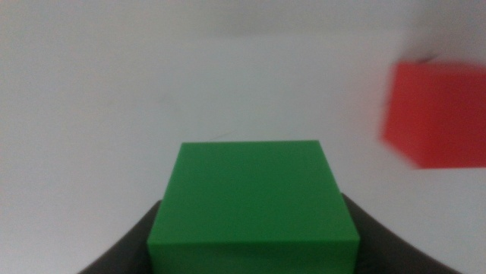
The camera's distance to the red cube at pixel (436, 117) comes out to 17.0 centimetres.
